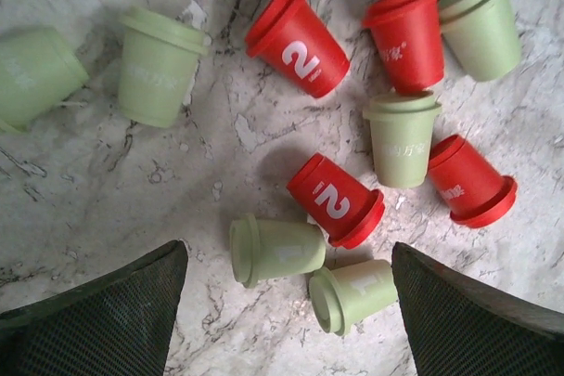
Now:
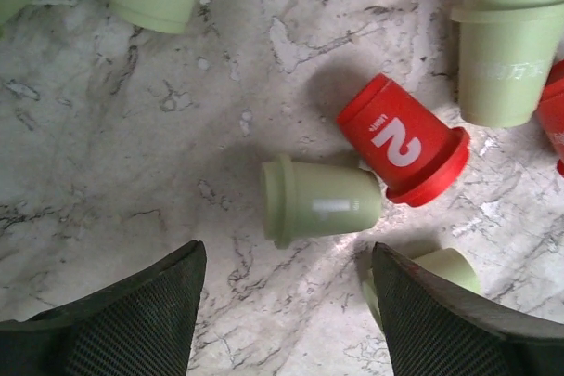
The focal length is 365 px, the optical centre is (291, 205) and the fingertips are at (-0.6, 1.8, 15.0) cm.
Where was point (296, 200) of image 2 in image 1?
[260, 246]
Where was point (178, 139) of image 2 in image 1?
[162, 205]
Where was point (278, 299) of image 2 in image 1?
[246, 338]
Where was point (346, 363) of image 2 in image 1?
out of view
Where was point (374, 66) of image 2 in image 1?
[313, 147]
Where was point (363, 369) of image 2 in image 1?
out of view
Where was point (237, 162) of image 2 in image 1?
[210, 221]
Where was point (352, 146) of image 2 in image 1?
[300, 205]
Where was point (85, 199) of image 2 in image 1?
[78, 258]
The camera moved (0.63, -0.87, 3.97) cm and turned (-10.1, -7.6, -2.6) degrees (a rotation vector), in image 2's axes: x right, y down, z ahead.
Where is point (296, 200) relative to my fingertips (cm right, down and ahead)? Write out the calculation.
Match in image 1: (260, 246)
Lens distortion: small
With the camera's turn undone = (260, 246) rotated by (10.1, 7.6, 2.6) degrees = (308, 181)
Parallax in y = 181 - 200 = -19 px
Pixels from centre = 181 - 205 = -24 px
Depth = (focal length * move down - pixels from centre * move ahead) / parallax = (365 * (-0.87) - (-24) * 3.97) / (-19) = (-317.55 - (-95.28)) / (-19) = -222.27 / (-19) = 11.7 cm
Right of the camera = (x - centre x) * depth / focal length = (296 - 291) * 11.7 / 365 = 0.2 cm
Down from the camera = (y - centre y) * depth / focal length = (200 - 205) * 11.7 / 365 = -0.2 cm
Offset = (right, down, depth) - fingertips = (0.2, -0.2, 11.7) - (-0.6, 1.8, 15.0) = (0.8, -2.0, -3.3) cm
Between the fingers? no
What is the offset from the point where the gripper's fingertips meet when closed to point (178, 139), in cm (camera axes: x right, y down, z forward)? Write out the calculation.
Match in image 1: (162, 205)
Lens distortion: small
With the camera's turn undone = (162, 205) rotated by (10.1, 7.6, 2.6) degrees = (214, 136)
Parallax in x = 214 - 178 = 36 px
Pixels from centre = 214 - 291 = -77 px
Depth = (focal length * move right - pixels from centre * move ahead) / parallax = (365 * 0.63 - (-77) * 3.97) / 36 = (229.95 - (-305.69)) / 36 = 535.64 / 36 = 14.9 cm
Right of the camera = (x - centre x) * depth / focal length = (178 - 291) * 14.9 / 365 = -4.6 cm
Down from the camera = (y - centre y) * depth / focal length = (139 - 205) * 14.9 / 365 = -2.7 cm
Offset = (right, down, depth) - fingertips = (-4.6, -2.7, 14.9) - (-0.6, 1.8, 15.0) = (-4.0, -4.5, -0.1) cm
Between the fingers? no
